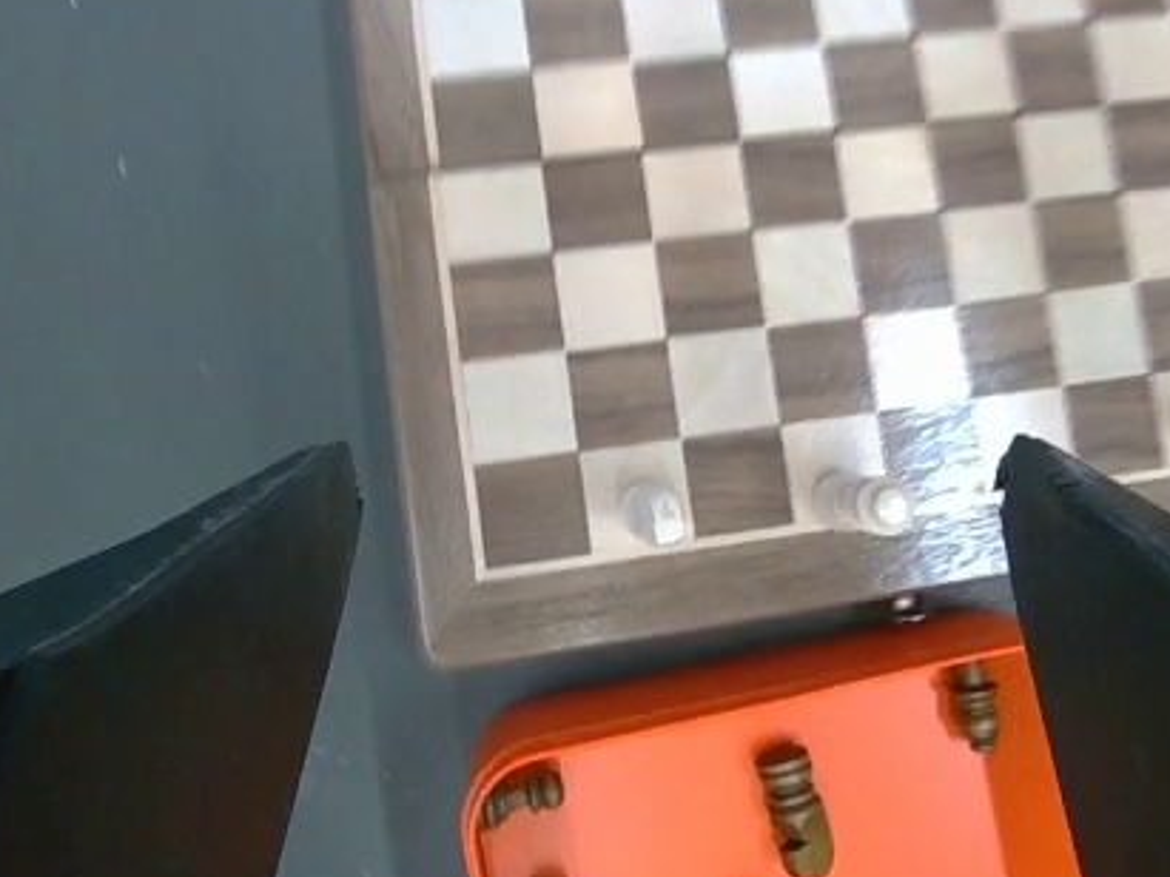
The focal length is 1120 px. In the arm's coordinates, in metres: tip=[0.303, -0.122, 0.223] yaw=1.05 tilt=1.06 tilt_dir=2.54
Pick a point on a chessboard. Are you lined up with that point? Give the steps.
Chessboard: pixel (812, 126)
Where the gripper would land if lowered straight down: (589, 507)
Offset right in the picture: about 0.069 m
Offset up in the picture: about 0.118 m
Picture right, in the arm's axes = (cos(yaw), sin(yaw)) = (cos(1.05), sin(1.05)) = (0.498, 0.867)
Picture up, in the arm's axes = (-sin(yaw), cos(yaw)) = (-0.867, 0.498)
Move = offset right * picture right + offset up * picture up = 0.069 * (0.498, 0.867) + 0.118 * (-0.867, 0.498) = (-0.068, 0.119) m
Target = tip + move = (0.303, -0.122) + (-0.068, 0.119) = (0.235, -0.003) m
Distance to move = sqrt((-0.068)^2 + 0.119^2) = 0.137 m
Lined up (within 0.02 m)? 0.137 >= 0.02, so no
